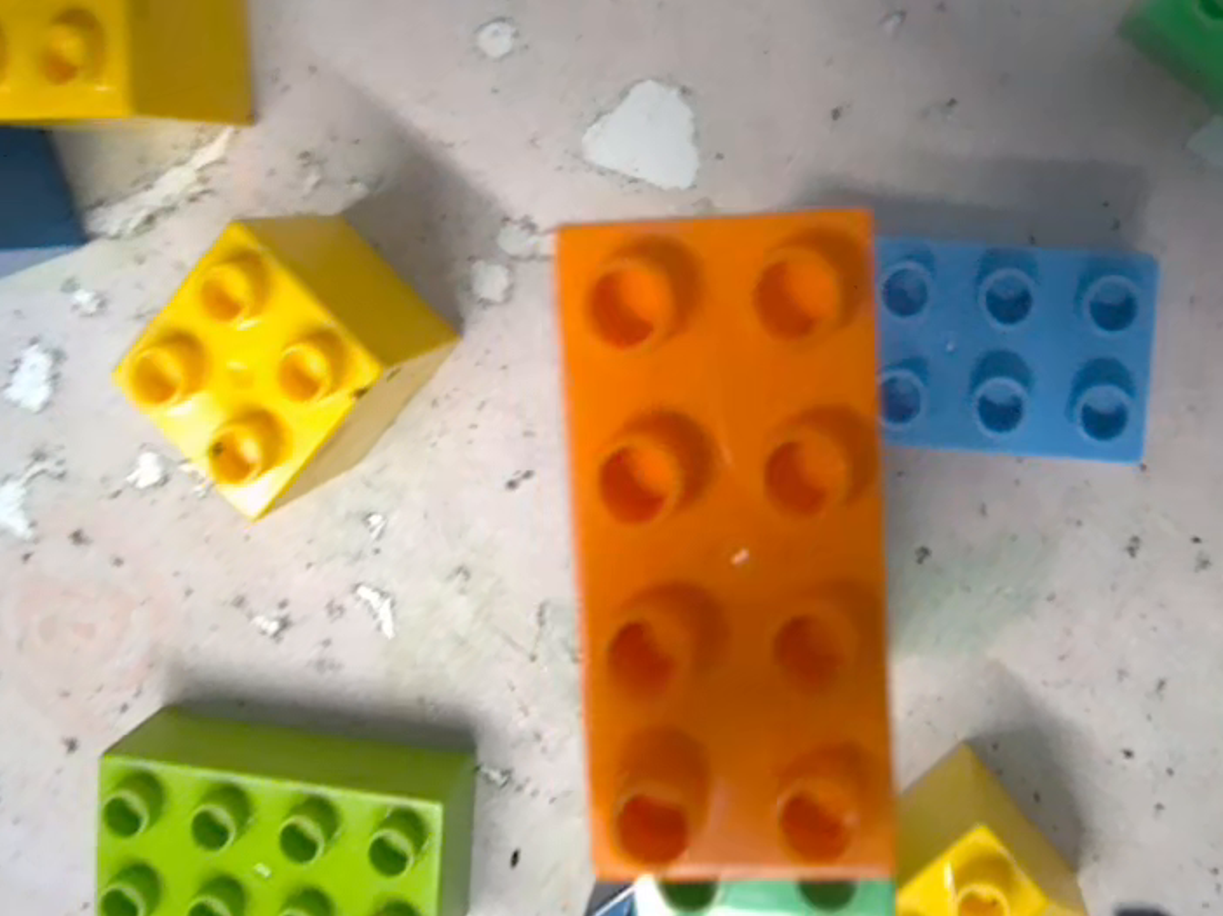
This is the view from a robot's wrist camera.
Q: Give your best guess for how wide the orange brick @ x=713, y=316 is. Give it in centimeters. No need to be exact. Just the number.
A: 3
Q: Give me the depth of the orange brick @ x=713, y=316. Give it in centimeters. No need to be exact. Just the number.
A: 11
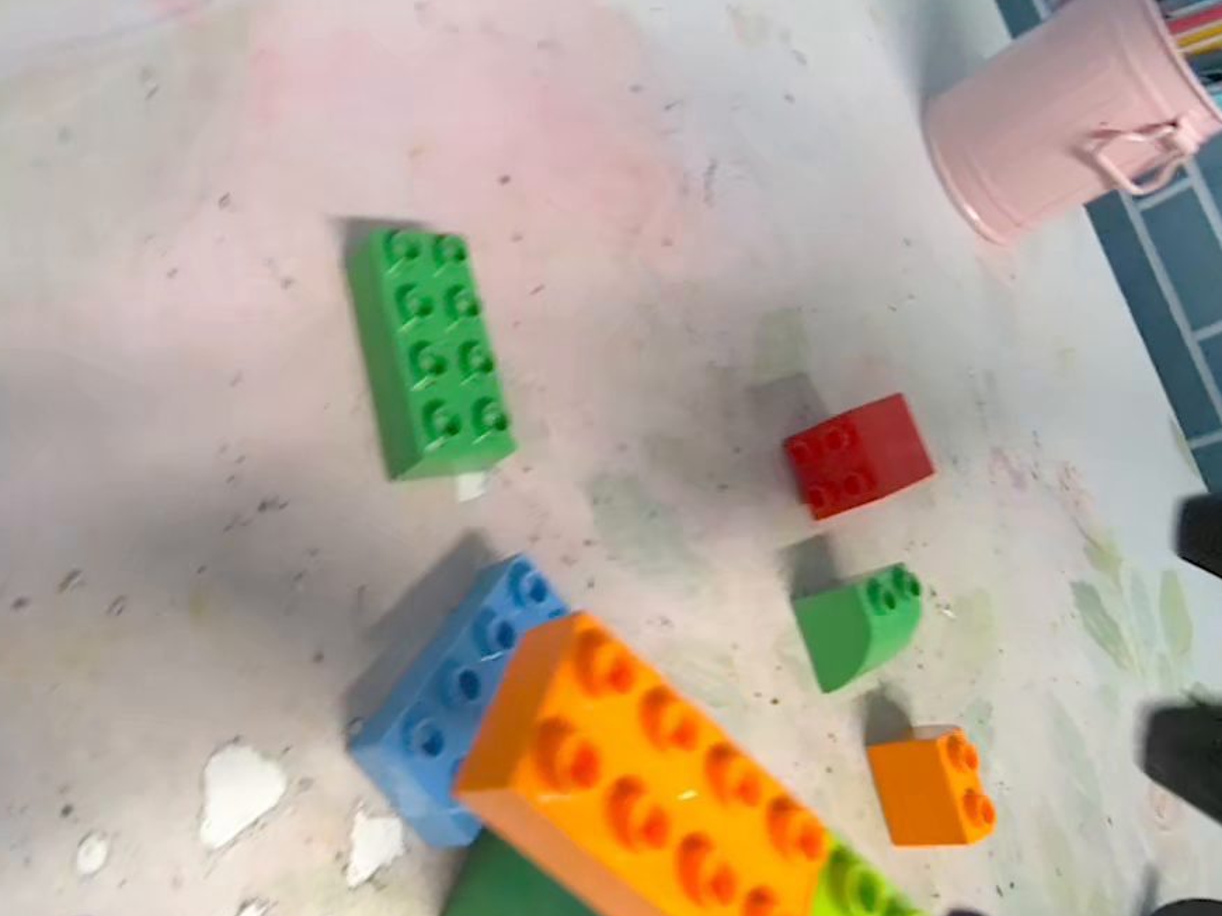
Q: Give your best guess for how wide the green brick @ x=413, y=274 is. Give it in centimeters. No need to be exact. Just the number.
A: 3
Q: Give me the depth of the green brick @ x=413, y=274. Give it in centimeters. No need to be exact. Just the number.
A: 26
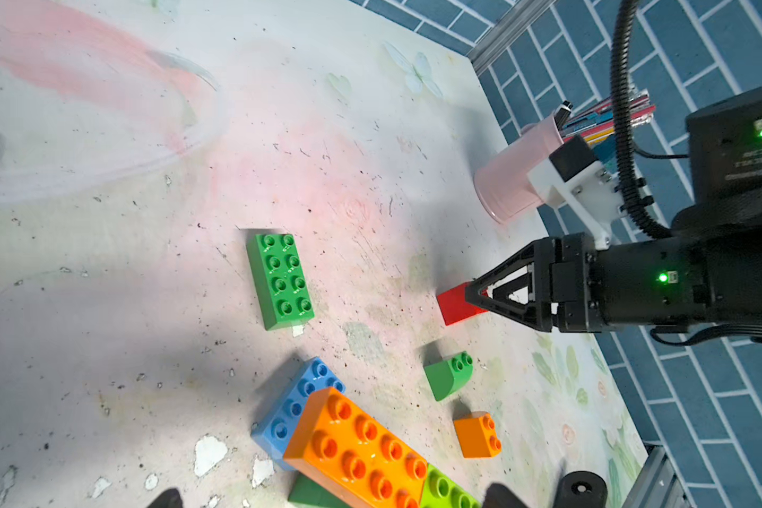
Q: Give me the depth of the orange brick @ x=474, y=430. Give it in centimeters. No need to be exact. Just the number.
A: 31
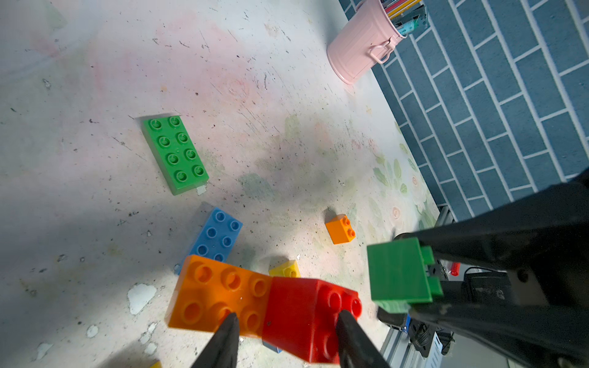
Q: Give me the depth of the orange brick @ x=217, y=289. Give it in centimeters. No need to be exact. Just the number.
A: 10
